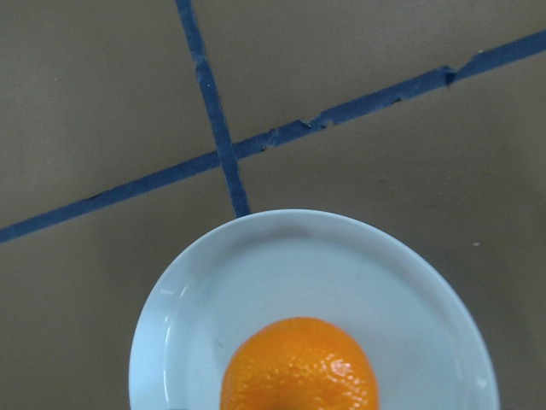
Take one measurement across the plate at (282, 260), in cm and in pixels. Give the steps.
Real span ~ 16.7 cm
Edges: (142, 309), (466, 309)
Span in pixels = 466 - 142 = 324 px
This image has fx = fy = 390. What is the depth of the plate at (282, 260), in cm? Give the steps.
Distance = focal length * real span / span in pixels = 390 * 16.7 / 324 = 20.1 cm
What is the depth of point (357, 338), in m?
0.21
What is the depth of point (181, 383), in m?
0.23
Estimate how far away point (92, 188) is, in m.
0.26
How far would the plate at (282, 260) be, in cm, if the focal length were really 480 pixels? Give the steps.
Distance = focal length * real span / span in pixels = 480 * 16.7 / 324 = 24.7 cm
